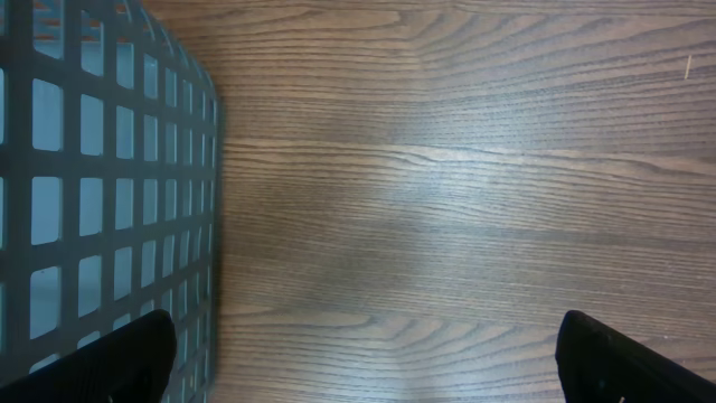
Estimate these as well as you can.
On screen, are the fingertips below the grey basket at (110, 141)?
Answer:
yes
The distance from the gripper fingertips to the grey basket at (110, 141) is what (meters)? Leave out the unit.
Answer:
0.176
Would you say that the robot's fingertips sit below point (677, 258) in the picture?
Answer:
yes
